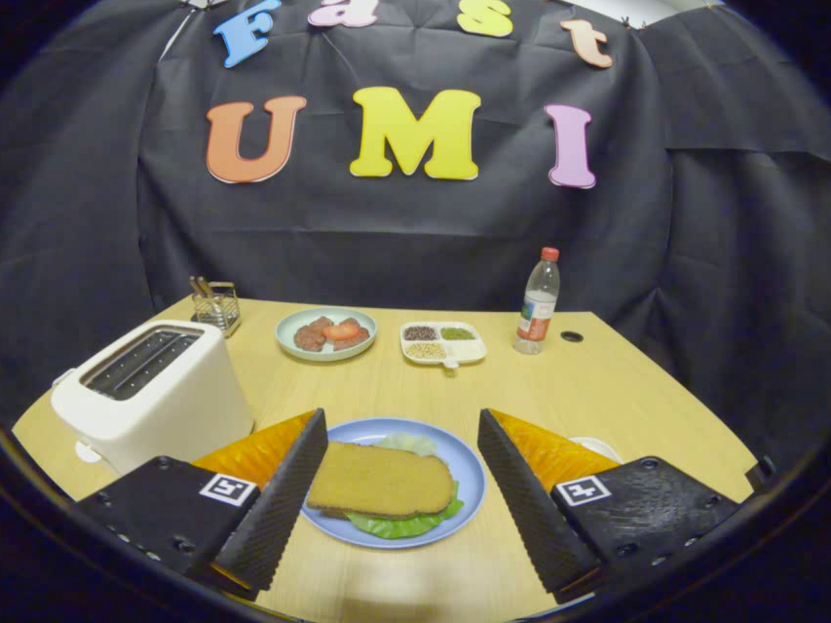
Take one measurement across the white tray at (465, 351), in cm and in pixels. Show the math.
Real size ≈ 16.4 cm
Edge pixels: (400, 344), (484, 344)
Size in the image = 484 - 400 = 84 px
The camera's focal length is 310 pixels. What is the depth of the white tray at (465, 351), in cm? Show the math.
Distance = focal length * real size / size in the image = 310 * 16.4 / 84 = 60.5 cm
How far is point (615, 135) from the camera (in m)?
0.743
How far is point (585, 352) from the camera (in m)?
0.574
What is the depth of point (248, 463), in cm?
8.1
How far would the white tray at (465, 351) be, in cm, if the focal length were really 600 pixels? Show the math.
Distance = focal length * real size / size in the image = 600 * 16.4 / 84 = 117.1 cm
